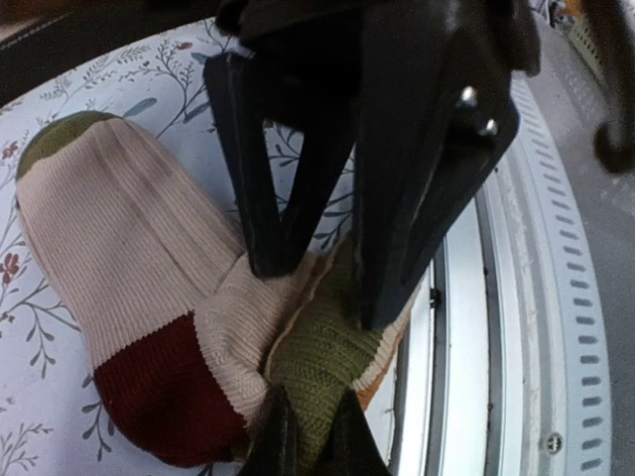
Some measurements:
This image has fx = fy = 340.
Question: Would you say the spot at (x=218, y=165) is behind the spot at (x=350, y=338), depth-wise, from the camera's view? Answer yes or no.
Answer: Yes.

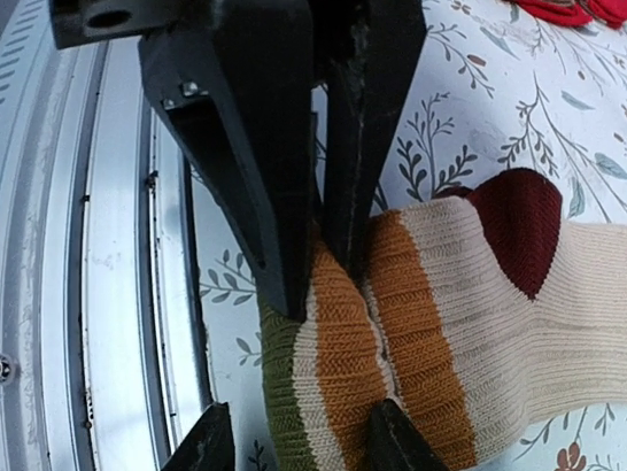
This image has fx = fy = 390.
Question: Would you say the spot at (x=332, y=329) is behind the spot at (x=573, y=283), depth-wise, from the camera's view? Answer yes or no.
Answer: No.

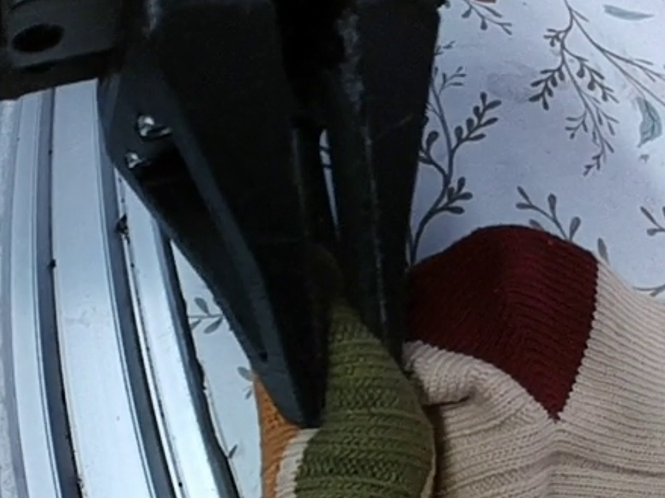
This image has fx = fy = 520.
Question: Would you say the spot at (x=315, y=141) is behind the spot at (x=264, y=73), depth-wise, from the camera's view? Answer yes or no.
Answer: Yes.

